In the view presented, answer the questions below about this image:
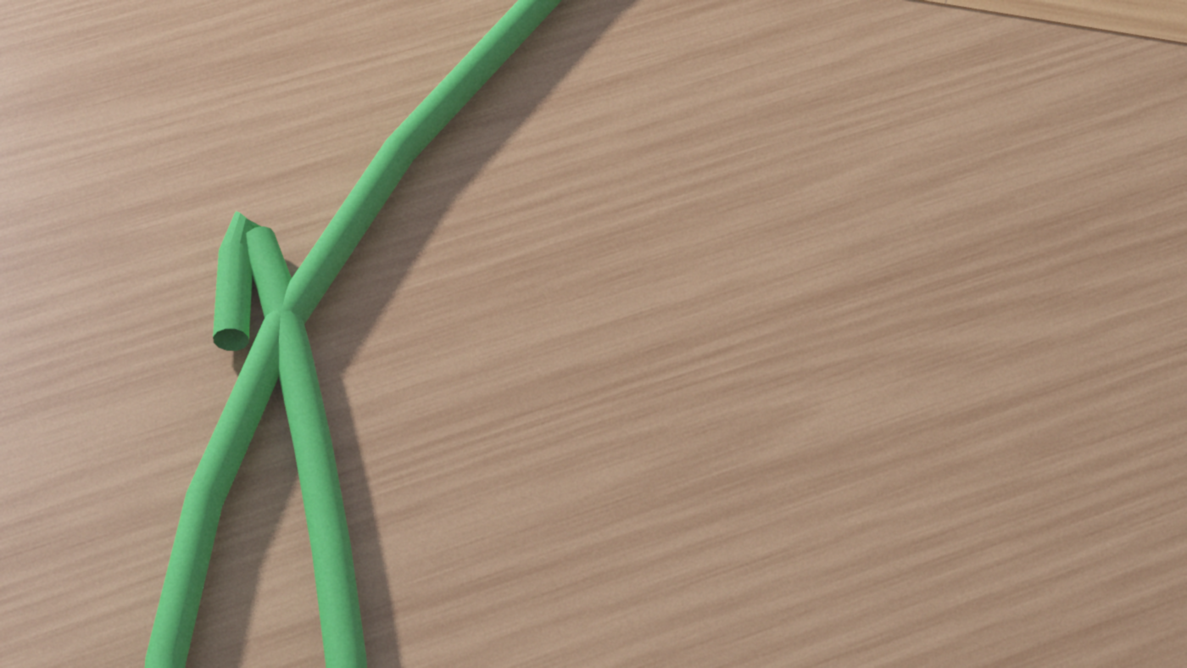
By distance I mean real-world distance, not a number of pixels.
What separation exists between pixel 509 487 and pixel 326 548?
30 millimetres

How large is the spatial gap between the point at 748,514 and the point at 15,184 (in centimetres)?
14.3

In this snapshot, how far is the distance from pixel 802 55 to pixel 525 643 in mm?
129

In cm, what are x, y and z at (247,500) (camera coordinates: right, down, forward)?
(-5.2, 2.5, 30.9)

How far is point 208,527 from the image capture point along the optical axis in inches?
11.82

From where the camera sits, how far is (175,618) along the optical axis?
28.9cm

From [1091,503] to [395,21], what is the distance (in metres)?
0.16

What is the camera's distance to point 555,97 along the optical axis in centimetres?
36.2

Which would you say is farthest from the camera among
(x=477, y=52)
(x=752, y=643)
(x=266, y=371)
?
(x=477, y=52)

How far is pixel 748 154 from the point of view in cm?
35.1

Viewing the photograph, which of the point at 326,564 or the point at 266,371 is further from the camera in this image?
the point at 266,371

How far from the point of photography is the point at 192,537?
298mm

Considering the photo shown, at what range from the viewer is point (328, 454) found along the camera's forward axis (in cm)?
30.8

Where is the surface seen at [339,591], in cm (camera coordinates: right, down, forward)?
(-3.6, 3.7, 29.1)

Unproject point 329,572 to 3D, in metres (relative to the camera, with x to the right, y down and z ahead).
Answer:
(-0.038, 0.034, 0.293)

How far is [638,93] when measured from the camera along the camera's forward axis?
14.24 inches

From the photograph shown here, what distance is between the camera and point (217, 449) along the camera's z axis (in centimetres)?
30.8

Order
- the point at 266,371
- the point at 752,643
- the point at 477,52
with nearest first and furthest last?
the point at 752,643 < the point at 266,371 < the point at 477,52

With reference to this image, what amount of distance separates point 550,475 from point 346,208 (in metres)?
0.06

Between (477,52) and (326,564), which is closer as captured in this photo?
(326,564)

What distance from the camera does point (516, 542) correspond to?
30.2 centimetres

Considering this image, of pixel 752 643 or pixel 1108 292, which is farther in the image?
pixel 1108 292

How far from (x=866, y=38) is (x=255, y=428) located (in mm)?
133
